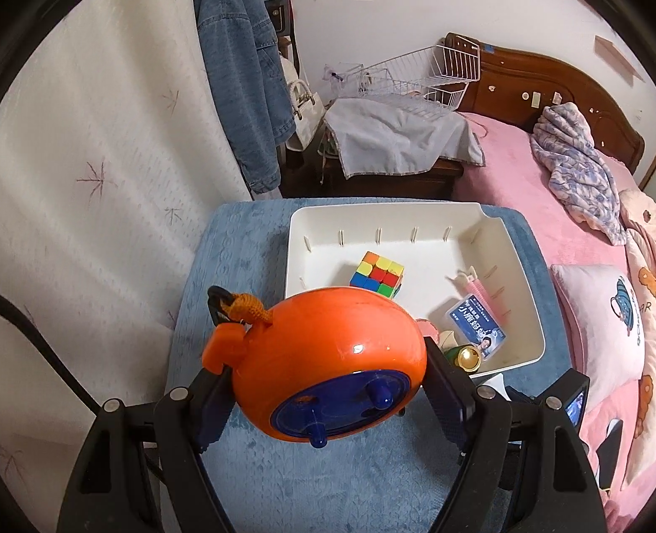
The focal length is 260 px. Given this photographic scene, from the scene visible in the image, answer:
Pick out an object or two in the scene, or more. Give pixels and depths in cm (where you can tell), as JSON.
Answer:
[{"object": "white bin", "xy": [507, 277], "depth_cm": 30.3}, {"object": "colour cube", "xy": [378, 273], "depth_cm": 32.1}, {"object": "blue card box", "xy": [477, 325], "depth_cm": 28.9}, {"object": "pink bed", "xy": [517, 177], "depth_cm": 66.1}, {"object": "round orange toy", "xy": [329, 357], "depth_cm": 7.5}, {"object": "white curtain", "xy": [99, 181]}]

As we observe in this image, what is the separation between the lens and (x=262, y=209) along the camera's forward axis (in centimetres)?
46.7

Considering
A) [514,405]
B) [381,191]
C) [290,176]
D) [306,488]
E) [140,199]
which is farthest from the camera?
[290,176]

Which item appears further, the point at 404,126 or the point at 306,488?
the point at 404,126

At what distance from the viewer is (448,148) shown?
2.449 ft

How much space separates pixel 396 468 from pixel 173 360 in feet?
1.152

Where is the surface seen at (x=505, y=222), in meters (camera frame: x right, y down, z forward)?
(0.349, -0.089, 0.415)

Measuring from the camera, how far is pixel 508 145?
29.57 inches

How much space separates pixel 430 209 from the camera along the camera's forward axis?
0.344m

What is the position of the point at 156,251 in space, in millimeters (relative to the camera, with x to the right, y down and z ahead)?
(-273, -26, 345)

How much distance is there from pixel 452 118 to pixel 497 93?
1.371 feet

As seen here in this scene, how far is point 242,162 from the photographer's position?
0.595 metres

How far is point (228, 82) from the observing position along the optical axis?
430mm

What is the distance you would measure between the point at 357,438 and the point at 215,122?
1.767ft

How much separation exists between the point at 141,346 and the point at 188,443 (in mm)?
341

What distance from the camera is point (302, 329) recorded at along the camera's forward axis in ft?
0.259

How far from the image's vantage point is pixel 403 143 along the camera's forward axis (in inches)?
29.69

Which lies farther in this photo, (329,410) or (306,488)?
(306,488)
